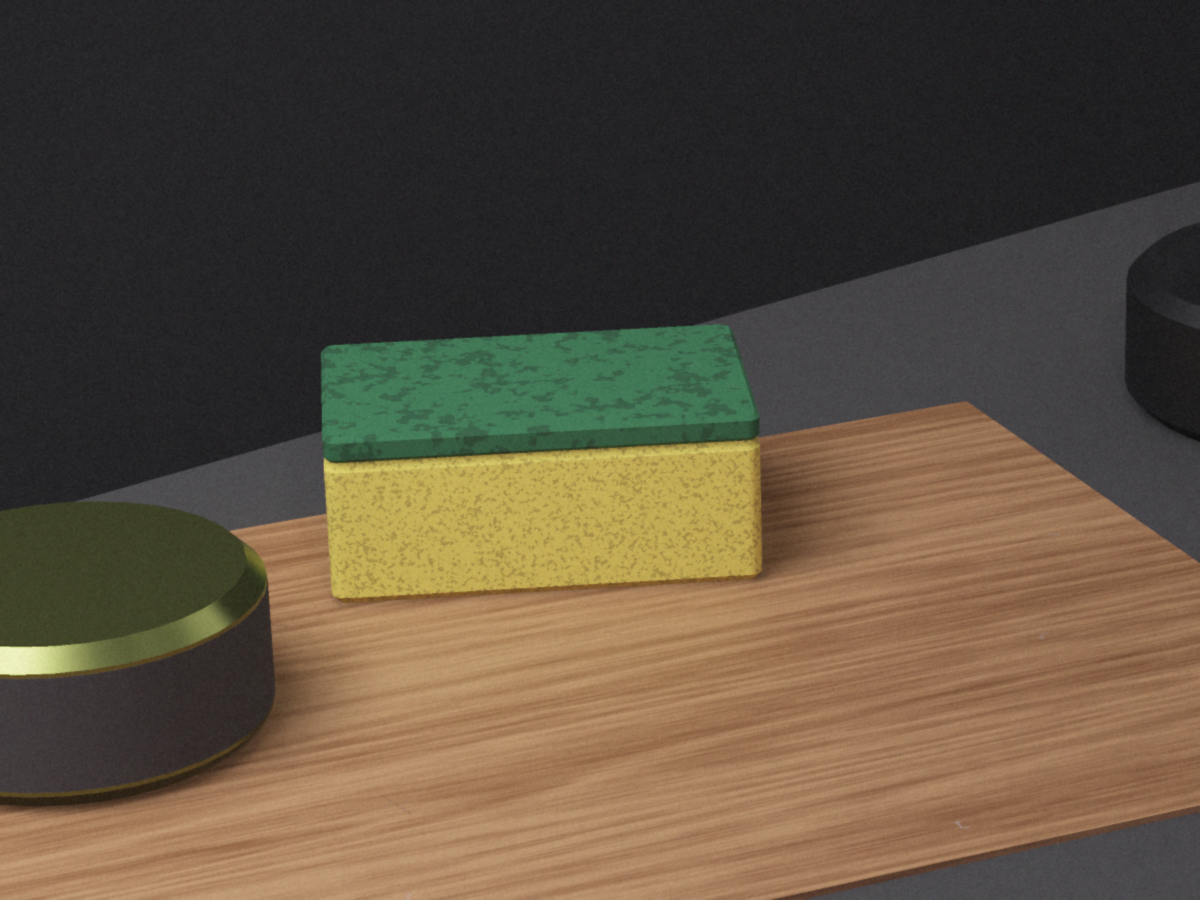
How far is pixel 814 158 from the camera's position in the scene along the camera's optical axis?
1458mm

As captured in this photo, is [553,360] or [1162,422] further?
[1162,422]

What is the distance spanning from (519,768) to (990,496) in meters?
0.177

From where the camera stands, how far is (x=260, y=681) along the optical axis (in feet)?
2.594

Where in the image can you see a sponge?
(540, 463)

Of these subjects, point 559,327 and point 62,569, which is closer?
point 62,569

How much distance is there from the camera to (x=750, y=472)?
0.855 meters

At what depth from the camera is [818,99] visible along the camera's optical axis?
1.451 metres

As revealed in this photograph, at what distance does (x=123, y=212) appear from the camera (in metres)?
1.278

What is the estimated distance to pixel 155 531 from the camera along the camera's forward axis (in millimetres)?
812

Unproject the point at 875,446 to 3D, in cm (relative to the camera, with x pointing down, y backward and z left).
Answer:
(-0.1, -94.1, -6.8)

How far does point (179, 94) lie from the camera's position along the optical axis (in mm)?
1278

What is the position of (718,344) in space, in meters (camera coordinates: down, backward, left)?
(-0.025, -0.895, -0.028)

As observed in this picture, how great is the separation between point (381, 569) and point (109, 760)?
11.0cm

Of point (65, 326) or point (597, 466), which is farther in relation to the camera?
point (65, 326)

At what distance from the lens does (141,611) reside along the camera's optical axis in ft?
2.536

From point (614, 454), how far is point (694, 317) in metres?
0.595

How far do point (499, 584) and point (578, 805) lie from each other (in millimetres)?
107
